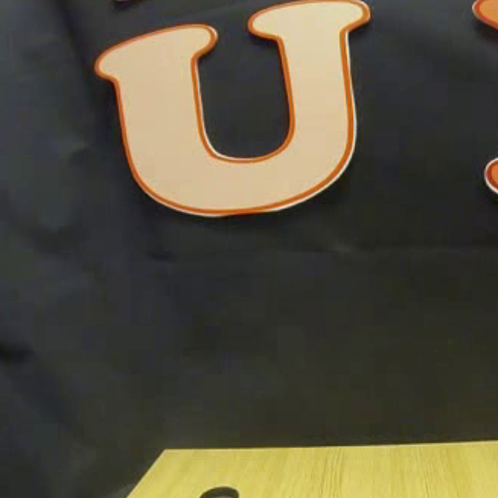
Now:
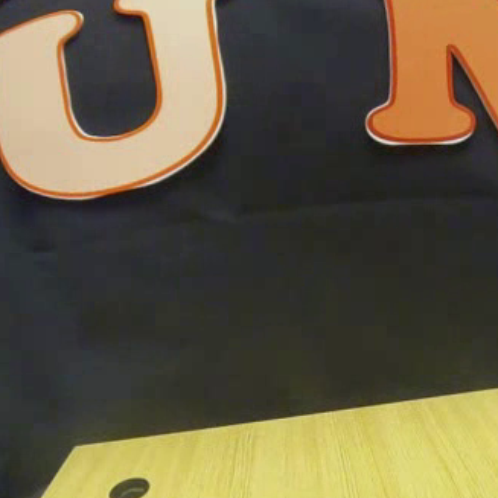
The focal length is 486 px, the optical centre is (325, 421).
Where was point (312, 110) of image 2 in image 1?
[433, 152]
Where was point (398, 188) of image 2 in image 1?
out of view
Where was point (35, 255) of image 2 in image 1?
[155, 264]
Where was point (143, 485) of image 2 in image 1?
[233, 494]
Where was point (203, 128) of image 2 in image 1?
[332, 162]
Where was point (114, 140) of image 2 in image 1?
[245, 163]
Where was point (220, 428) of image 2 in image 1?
[311, 448]
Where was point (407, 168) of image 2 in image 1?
out of view
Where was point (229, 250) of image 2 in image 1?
[346, 281]
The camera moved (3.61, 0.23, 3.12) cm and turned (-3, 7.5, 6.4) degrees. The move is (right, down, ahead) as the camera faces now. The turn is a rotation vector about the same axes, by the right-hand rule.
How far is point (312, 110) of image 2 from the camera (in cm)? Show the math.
Same point in image 1: (433, 152)
Lens distortion: too large to triangulate
Estimated depth ≈ 39.3 cm
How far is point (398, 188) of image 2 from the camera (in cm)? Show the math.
Same point in image 1: out of view, so can't triangulate
Estimated depth ≈ 45.0 cm
